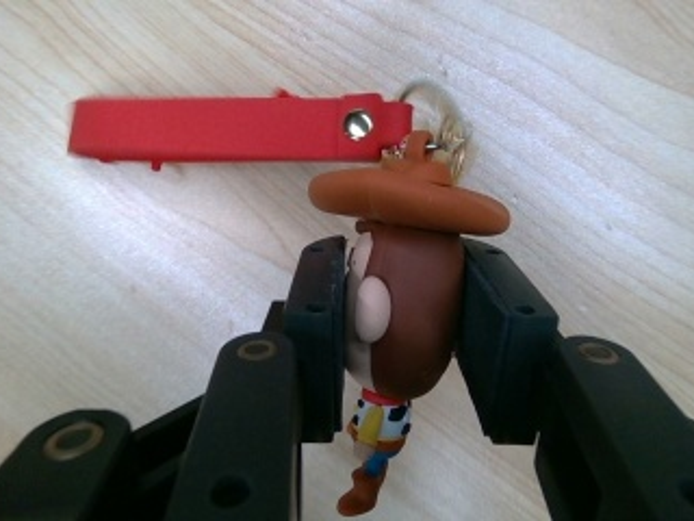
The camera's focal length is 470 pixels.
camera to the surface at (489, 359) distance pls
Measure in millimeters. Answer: About 80 millimeters from the camera.
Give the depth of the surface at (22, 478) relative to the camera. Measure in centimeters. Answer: About 5 centimeters.
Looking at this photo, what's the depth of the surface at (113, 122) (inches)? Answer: Looks like 6 inches.
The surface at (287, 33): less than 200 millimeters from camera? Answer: Yes
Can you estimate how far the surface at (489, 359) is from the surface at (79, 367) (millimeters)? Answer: Approximately 142 millimeters.
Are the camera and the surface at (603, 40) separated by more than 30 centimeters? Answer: No
